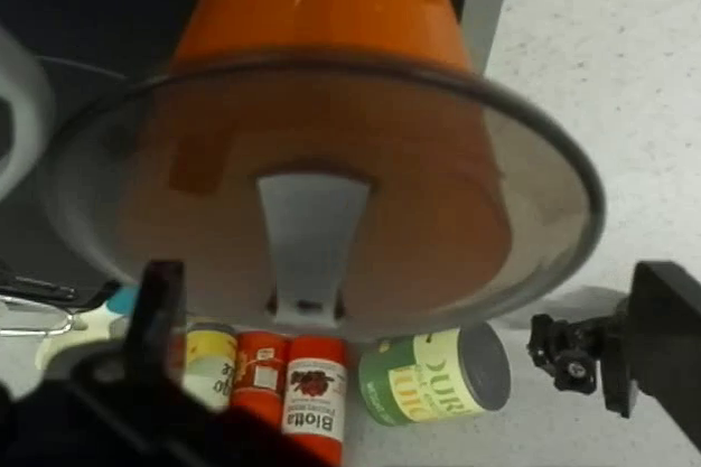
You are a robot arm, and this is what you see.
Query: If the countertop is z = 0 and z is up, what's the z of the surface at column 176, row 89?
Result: Its height is 0.084 metres.
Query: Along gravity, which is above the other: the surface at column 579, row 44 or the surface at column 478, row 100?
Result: The surface at column 478, row 100 is higher.
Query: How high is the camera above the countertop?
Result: It's 0.166 metres up.
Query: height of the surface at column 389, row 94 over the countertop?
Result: It's 0.085 metres up.
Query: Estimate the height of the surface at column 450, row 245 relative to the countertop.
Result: Its height is 0.087 metres.
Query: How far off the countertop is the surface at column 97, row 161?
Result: It's 0.085 metres up.
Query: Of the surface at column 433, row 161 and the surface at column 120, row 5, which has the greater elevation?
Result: The surface at column 433, row 161 is higher.
